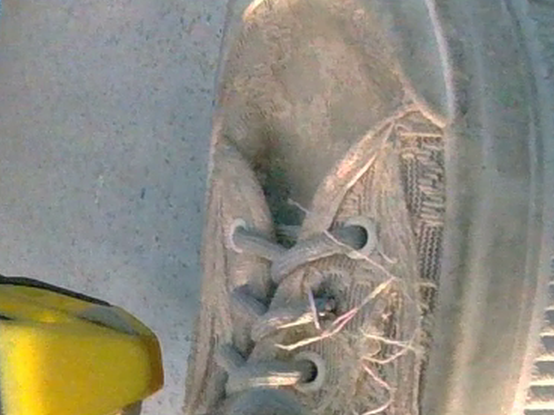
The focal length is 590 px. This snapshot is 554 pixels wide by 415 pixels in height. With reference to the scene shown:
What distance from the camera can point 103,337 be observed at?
0.15 meters

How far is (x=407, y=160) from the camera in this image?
0.373 feet

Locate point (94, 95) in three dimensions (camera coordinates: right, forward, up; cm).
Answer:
(-11.3, 36.6, 6.9)

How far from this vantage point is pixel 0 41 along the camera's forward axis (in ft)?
1.91

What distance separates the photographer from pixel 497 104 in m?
0.11

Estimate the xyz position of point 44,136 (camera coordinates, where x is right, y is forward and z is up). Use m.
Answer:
(-0.173, 0.437, 0.053)

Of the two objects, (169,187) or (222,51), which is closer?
(222,51)

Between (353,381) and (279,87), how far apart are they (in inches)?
3.10

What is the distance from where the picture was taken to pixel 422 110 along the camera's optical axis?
113 millimetres

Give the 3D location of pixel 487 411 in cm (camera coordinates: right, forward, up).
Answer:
(3.9, 10.7, -3.8)

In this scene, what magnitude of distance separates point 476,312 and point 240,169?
0.07 metres

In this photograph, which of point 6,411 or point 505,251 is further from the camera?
point 6,411

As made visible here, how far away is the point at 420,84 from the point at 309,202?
46 mm

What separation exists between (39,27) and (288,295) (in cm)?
43.3

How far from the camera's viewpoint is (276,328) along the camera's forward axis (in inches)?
4.83

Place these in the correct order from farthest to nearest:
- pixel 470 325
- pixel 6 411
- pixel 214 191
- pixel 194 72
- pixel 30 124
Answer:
pixel 30 124 > pixel 194 72 > pixel 214 191 > pixel 6 411 > pixel 470 325

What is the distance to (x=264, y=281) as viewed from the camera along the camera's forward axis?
13.4cm

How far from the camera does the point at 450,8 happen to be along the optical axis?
11.4 cm

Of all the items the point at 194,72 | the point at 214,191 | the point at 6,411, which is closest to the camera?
the point at 6,411

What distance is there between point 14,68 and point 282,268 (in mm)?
486

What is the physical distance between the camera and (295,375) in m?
0.12

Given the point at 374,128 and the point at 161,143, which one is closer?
the point at 374,128
